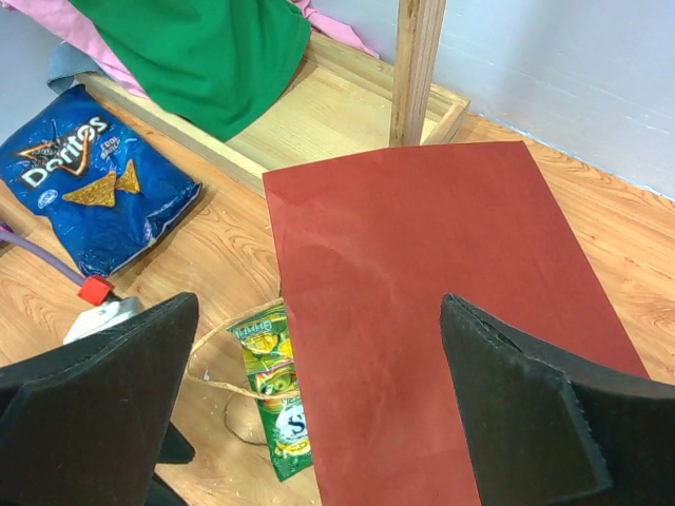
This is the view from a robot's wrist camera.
**Question:** Say how far the tool tip is from the wooden post near 420,16.
**Answer:** 24.6 cm.

**Question:** Is the green packet near 261,334 on the gripper's right or left side?
**Answer:** Left.

**Question:** How much does the wrist need to advance for the fingertips to be even with the green packet near 261,334?
**Answer:** 12.0 cm.

